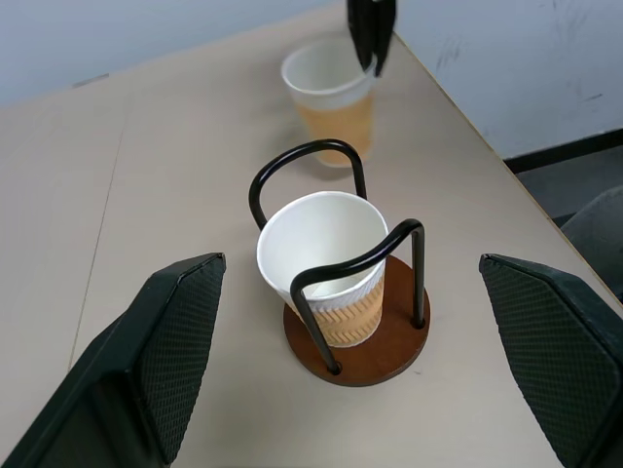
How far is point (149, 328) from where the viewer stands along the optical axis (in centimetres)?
6.4

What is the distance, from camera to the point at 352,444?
0.770 feet

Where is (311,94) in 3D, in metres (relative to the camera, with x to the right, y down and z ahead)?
(-0.001, -0.111, 0.302)

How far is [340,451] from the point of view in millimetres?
233

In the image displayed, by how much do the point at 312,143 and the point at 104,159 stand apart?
0.374 m

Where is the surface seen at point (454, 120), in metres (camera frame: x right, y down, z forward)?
(0.145, -0.118, 0.392)

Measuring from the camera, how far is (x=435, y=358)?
25.6 cm

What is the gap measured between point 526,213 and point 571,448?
0.911 ft

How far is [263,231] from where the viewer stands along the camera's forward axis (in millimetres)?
220

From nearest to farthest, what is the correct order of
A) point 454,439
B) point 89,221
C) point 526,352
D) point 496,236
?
1. point 526,352
2. point 454,439
3. point 496,236
4. point 89,221

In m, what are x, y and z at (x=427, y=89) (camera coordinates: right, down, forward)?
(0.130, -0.164, 0.430)

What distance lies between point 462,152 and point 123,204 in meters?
0.357

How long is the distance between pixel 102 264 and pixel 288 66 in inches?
10.02

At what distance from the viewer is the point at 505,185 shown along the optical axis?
1.083 feet

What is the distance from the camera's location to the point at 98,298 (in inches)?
13.51

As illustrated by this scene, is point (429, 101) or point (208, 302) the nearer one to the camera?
point (208, 302)

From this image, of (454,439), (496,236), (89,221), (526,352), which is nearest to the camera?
(526,352)

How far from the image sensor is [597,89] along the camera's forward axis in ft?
3.463

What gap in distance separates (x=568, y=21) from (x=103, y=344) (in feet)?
3.781

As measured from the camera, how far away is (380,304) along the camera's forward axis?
0.244 meters

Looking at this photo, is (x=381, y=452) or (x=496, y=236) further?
(x=496, y=236)

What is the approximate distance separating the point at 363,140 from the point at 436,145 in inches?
3.07
